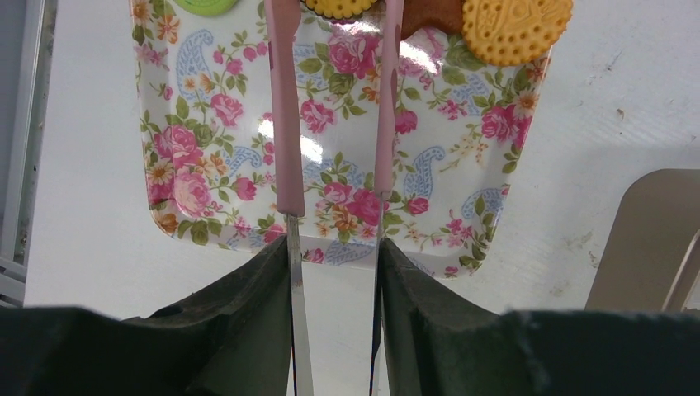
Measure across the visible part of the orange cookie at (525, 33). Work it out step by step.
True size ≈ 4.4 cm
Edges: (462, 33), (561, 33)
Size in the image = 561 - 462 = 99 px
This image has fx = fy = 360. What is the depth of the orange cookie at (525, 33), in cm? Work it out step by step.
Depth = focal length · true size / size in the image = 360 · 4.4 / 99 = 16.0 cm
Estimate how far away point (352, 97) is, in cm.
20.1
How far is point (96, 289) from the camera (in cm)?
27.4
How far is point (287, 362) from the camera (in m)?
0.121
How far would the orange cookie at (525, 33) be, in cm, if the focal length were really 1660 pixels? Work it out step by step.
Depth = focal length · true size / size in the image = 1660 · 4.4 / 99 = 73.8 cm
